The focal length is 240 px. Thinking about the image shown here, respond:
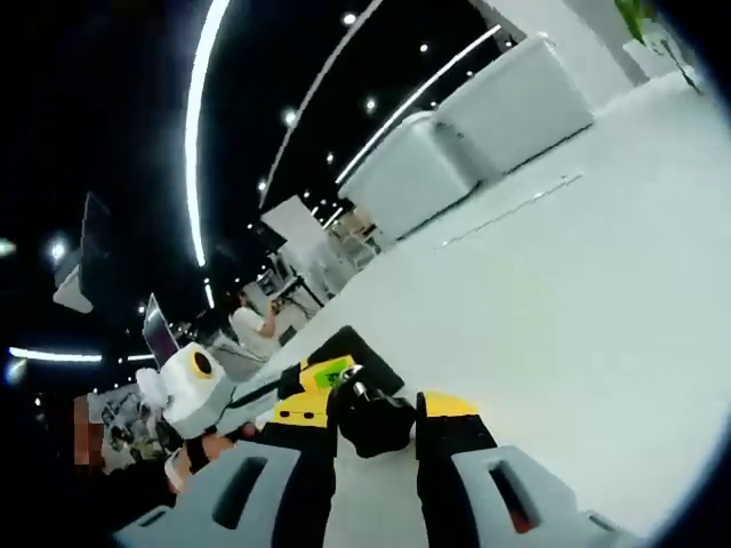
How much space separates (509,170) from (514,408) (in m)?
0.629

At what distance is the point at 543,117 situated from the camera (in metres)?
0.371

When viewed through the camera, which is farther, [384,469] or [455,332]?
[455,332]

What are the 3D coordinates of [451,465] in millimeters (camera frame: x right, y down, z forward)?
(21, 53, 49)

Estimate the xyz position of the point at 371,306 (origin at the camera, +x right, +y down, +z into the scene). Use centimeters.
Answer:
(-0.8, 5.2, 39.4)

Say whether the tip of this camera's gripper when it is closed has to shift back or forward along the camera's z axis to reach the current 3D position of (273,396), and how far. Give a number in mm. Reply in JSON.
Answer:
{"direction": "forward", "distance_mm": 30}

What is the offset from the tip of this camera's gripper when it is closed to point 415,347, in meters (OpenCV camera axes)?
(0.022, 0.007, 0.072)

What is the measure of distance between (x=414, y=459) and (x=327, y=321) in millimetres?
448

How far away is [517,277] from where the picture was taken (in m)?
0.173

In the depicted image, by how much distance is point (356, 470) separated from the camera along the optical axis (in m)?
0.109

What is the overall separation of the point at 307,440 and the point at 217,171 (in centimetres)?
379.5

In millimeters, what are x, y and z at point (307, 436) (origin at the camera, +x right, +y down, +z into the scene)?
(-23, 54, 64)

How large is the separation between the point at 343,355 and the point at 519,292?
0.492 feet

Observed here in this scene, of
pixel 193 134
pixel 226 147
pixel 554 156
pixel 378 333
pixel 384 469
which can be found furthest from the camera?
pixel 226 147

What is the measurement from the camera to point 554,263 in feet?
0.486

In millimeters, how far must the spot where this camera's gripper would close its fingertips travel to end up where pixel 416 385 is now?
39

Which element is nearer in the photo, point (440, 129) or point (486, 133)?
point (486, 133)

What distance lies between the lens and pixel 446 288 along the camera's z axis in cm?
25.9

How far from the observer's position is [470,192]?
0.676 metres

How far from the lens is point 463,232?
15.34 inches

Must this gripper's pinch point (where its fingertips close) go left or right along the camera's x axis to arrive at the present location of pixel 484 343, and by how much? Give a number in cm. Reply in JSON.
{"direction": "right", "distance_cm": 6.0}

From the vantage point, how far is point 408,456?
10.1 centimetres

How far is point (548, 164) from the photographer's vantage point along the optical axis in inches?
13.30

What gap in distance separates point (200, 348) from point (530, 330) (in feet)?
0.852

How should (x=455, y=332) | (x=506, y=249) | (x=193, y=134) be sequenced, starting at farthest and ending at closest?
(x=193, y=134)
(x=506, y=249)
(x=455, y=332)

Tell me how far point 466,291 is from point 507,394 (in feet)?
0.432

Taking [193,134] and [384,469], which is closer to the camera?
[384,469]
